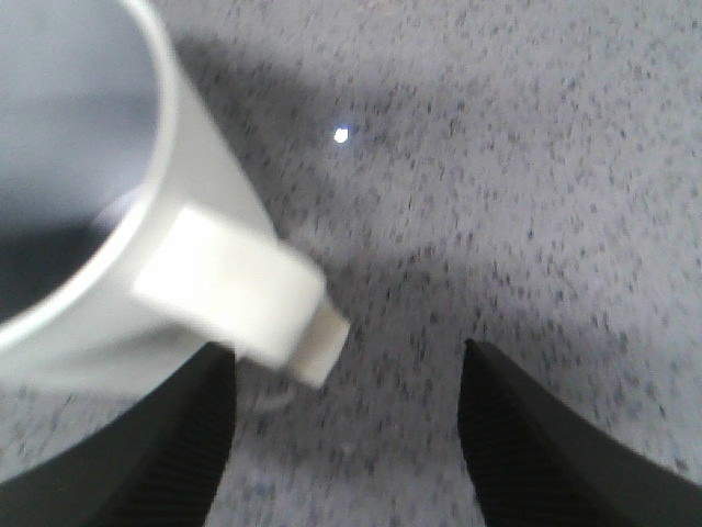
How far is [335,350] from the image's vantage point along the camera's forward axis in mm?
155

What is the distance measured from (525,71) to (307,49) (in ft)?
0.277

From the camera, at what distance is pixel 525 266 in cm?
17.8

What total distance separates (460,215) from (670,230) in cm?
6.7

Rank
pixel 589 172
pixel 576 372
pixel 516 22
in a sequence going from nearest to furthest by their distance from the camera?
pixel 576 372
pixel 589 172
pixel 516 22

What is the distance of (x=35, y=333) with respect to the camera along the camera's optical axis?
88mm

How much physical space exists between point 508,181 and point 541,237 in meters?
0.023

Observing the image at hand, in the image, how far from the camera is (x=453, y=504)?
0.516ft

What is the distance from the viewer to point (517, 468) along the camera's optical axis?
0.243ft

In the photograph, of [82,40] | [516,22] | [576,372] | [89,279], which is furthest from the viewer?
[516,22]

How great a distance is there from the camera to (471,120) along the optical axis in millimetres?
198

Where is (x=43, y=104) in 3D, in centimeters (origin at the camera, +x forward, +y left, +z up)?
(14.5, 8.1, 3.9)

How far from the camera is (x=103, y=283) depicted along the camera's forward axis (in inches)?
3.55

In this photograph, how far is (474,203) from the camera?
187mm

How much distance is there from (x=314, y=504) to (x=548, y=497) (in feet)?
0.369

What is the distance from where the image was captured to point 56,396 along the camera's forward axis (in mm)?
180

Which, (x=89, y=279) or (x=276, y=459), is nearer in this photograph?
(x=89, y=279)

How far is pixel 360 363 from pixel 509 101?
11.0 centimetres

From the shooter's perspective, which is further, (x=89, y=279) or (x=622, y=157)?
(x=622, y=157)

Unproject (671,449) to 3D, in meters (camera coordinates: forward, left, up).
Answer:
(0.157, -0.093, -0.057)

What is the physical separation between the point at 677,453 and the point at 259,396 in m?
0.125

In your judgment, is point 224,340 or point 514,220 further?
point 514,220

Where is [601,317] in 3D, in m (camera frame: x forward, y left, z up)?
(0.171, -0.080, -0.021)
